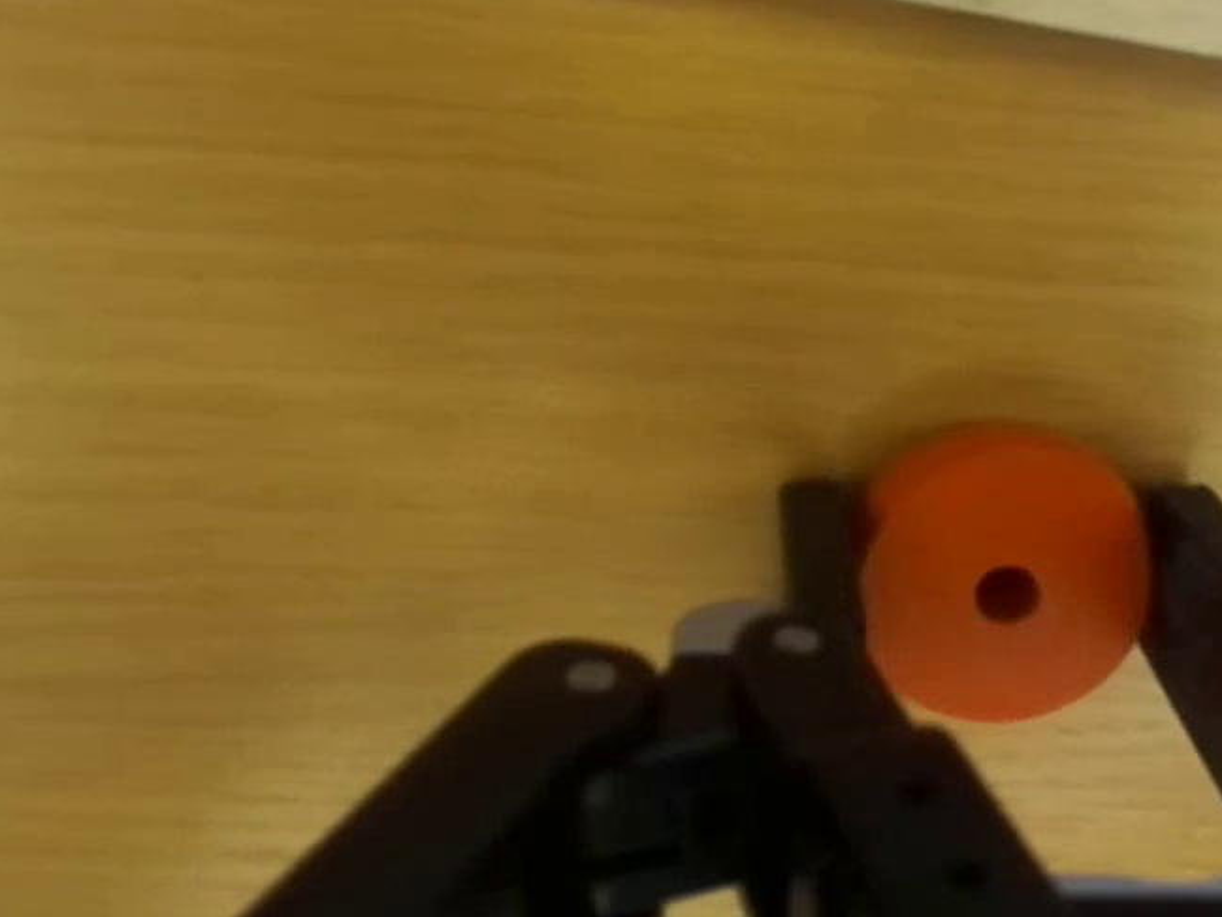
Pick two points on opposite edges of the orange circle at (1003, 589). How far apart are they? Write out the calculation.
Physical size ~ 3.6 cm
Edge pixels: (1003, 424), (1003, 722)
Size in pixels = 722 - 424 = 298 px
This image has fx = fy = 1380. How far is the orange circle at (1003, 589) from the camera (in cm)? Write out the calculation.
Depth = focal length * physical size / size in pixels = 1380 * 3.6 / 298 = 16.7 cm
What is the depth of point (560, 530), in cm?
16.8
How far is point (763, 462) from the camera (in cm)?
16.6
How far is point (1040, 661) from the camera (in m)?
0.163
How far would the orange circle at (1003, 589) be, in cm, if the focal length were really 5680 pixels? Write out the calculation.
Depth = focal length * physical size / size in pixels = 5680 * 3.6 / 298 = 68.6 cm
